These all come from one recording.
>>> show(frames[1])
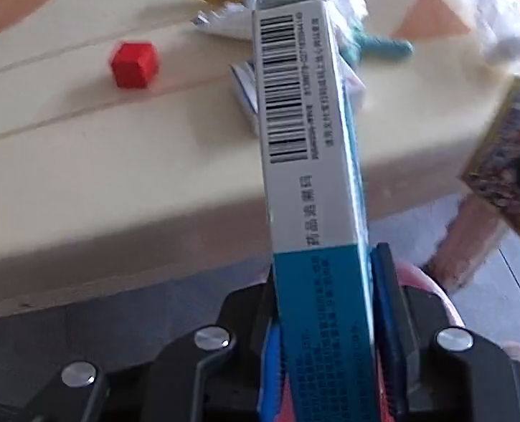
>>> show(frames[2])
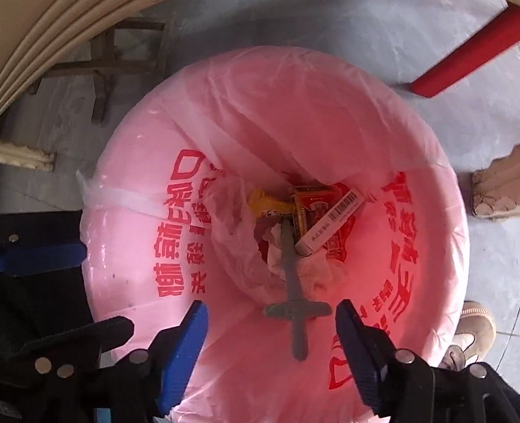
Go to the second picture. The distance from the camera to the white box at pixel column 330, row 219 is 273 mm.
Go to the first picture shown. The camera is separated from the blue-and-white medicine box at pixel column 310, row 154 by 91 mm.
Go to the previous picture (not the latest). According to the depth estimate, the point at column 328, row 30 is 93 mm from the camera.
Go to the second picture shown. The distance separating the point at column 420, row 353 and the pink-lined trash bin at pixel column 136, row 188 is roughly 234 mm.
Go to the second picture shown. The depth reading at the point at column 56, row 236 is 253 mm.
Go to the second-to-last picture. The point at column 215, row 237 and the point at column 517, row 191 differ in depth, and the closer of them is the point at column 517, row 191.
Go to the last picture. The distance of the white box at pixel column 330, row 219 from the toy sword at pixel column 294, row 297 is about 91 mm.
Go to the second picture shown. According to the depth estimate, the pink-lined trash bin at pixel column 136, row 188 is 212 mm from the camera.
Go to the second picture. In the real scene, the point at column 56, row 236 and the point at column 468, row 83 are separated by 666 mm, point to point.
